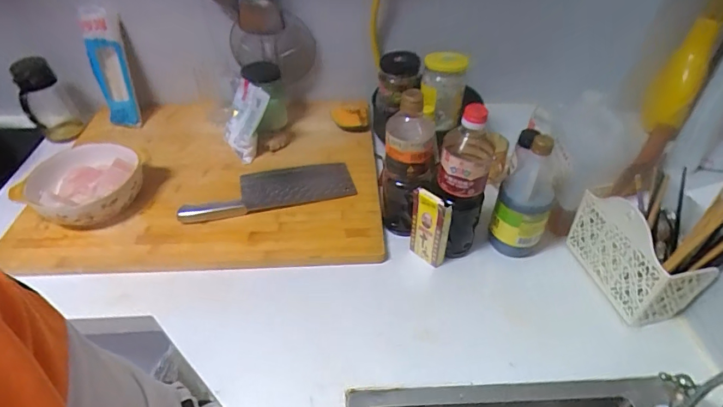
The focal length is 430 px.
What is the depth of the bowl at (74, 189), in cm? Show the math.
Edge pixels: (22, 183), (143, 182)
True size ≈ 22.8 cm
Size in the image = sqrt((143 - 22)^2 + (183 - 182)^2) = 121 px
Depth = focal length * true size / size in the image = 430 * 22.8 / 121 = 81.0 cm
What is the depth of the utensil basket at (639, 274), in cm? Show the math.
Edge pixels: (583, 194), (704, 289)
True size ≈ 23.3 cm
Size in the image = sqrt((704 - 583)^2 + (289 - 194)^2) = 154 px
Depth = focal length * true size / size in the image = 430 * 23.3 / 154 = 65.1 cm
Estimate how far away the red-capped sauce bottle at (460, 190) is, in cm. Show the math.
Edge pixels: (482, 103), (446, 257)
True size ≈ 24.7 cm
Size in the image = sqrt((482 - 446)^2 + (257 - 103)^2) = 158 px
Depth = focal length * true size / size in the image = 430 * 24.7 / 158 = 67.2 cm
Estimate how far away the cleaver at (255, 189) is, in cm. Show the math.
Edge pixels: (179, 208), (351, 176)
True size ≈ 33.9 cm
Size in the image = sqrt((351 - 179)^2 + (208 - 176)^2) = 175 px
Depth = focal length * true size / size in the image = 430 * 33.9 / 175 = 83.3 cm
